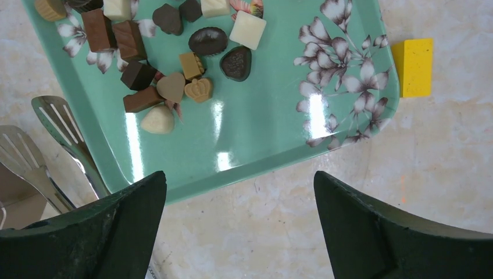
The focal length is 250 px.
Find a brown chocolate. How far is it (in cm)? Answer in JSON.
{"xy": [100, 34], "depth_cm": 23.6}
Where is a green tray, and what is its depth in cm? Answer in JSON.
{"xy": [314, 103], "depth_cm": 25.1}
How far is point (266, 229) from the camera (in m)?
0.280
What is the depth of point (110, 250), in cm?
8.6
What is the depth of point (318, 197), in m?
0.138
